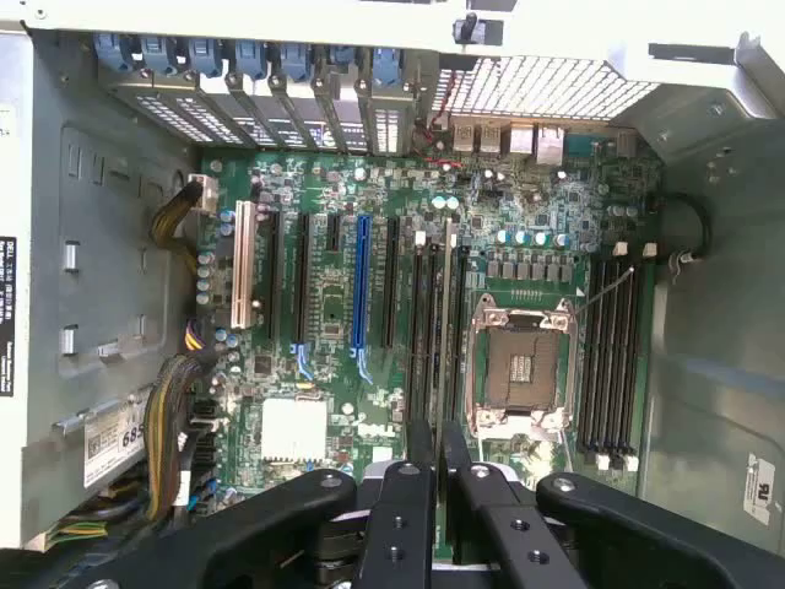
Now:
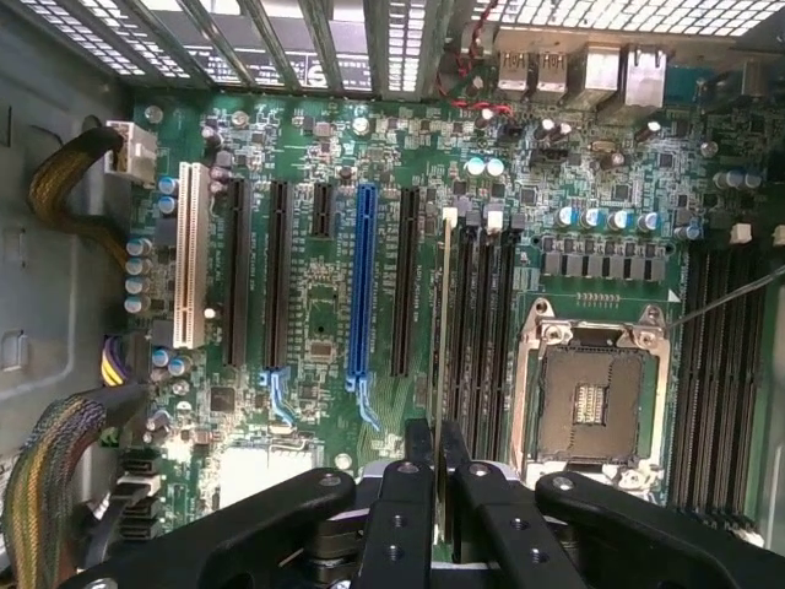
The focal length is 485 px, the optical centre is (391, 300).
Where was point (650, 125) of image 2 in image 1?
[559, 174]
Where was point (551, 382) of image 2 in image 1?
[493, 352]
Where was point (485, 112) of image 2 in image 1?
[444, 166]
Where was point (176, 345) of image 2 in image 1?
[233, 326]
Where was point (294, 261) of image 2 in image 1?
[314, 268]
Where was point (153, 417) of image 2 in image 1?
[216, 376]
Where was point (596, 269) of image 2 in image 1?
[524, 273]
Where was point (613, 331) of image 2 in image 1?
[537, 317]
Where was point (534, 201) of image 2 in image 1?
[481, 226]
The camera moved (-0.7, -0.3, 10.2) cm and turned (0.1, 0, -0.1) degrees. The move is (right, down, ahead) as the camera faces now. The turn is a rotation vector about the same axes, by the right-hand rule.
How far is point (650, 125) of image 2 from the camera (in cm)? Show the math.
Same point in image 1: (559, 174)
Lens distortion: small
With the camera's turn undone = (559, 174) rotated by (-0.1, 0, 0.1) degrees = (559, 175)
Parallax in x = 559 - 650 = -91 px
Pixels from centre = 559 - 391 = 168 px
Depth = (focal length × move right - pixels from centre × move ahead) / parallax = (485 × (-0.7) - 168 × 10.2) / (-91) = (-339.5 - 1713.6) / (-91) = -2053.1 / (-91) = 22.6 cm
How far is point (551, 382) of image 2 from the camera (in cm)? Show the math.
Same point in image 1: (493, 352)
Lens distortion: small
With the camera's turn undone = (493, 352) rotated by (-0.1, 0, 0.1) degrees = (493, 353)
Parallax in x = 493 - 551 = -58 px
Pixels from centre = 493 - 391 = 102 px
Depth = (focal length × move right - pixels from centre × move ahead) / parallax = (485 × (-0.7) - 102 × 10.2) / (-58) = (-339.5 - 1040.4) / (-58) = -1379.9 / (-58) = 23.8 cm
